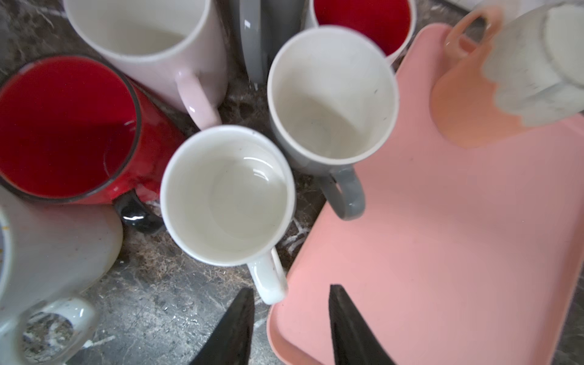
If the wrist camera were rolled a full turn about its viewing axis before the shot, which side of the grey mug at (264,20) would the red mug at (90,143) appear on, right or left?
left

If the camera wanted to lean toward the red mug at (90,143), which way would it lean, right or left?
left

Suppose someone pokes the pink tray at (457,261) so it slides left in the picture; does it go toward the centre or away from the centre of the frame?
toward the centre

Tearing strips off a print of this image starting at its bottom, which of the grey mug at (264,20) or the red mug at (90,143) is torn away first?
the red mug

